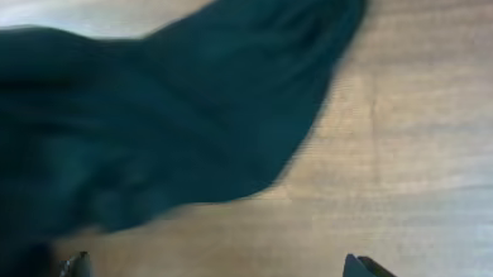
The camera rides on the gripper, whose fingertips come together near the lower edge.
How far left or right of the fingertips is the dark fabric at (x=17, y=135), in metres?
0.189 m left
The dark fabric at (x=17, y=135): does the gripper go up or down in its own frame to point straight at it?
down
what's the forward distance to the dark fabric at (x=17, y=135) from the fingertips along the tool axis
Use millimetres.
253 mm
